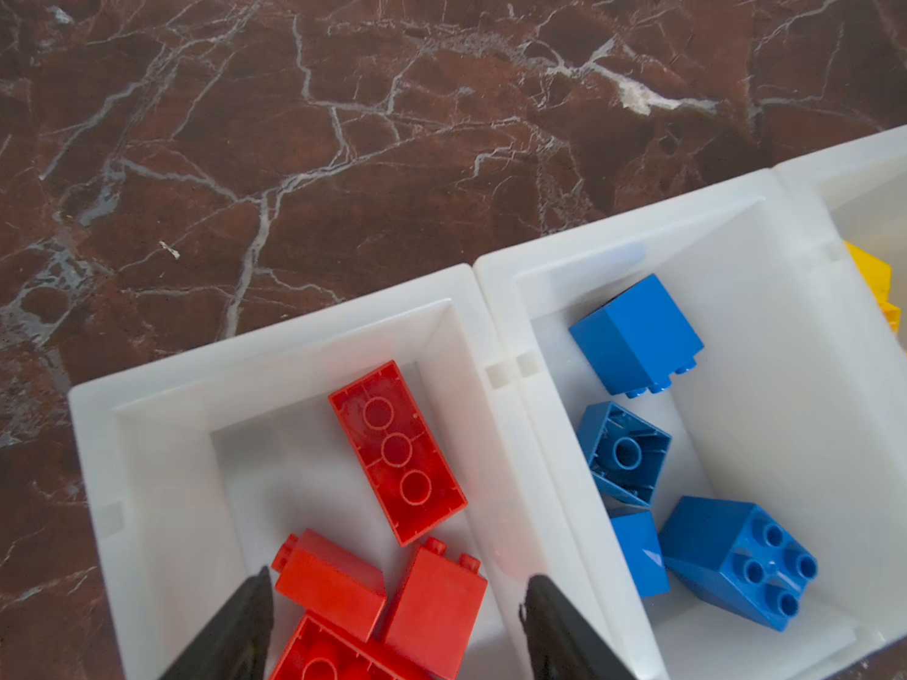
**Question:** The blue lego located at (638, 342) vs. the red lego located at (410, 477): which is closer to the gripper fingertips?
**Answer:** the red lego

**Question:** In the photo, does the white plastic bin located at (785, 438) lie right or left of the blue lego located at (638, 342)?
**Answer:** right

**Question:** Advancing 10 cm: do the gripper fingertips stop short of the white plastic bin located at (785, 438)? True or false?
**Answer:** false

